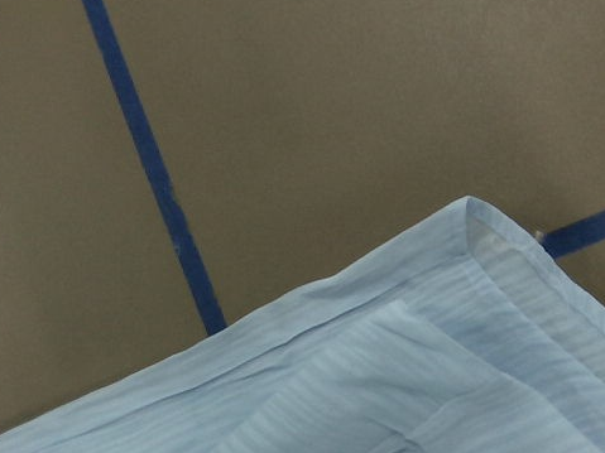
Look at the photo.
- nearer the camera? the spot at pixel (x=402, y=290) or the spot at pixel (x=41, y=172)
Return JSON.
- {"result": "spot at pixel (x=402, y=290)"}
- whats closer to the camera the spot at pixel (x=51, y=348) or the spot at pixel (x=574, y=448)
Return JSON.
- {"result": "spot at pixel (x=574, y=448)"}
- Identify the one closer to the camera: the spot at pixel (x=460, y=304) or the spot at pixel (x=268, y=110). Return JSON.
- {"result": "spot at pixel (x=460, y=304)"}
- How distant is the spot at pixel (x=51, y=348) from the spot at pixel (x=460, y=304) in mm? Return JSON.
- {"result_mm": 184}
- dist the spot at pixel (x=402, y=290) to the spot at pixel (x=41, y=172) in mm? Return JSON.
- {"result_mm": 179}
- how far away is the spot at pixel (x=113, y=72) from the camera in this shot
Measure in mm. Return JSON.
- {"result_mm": 278}
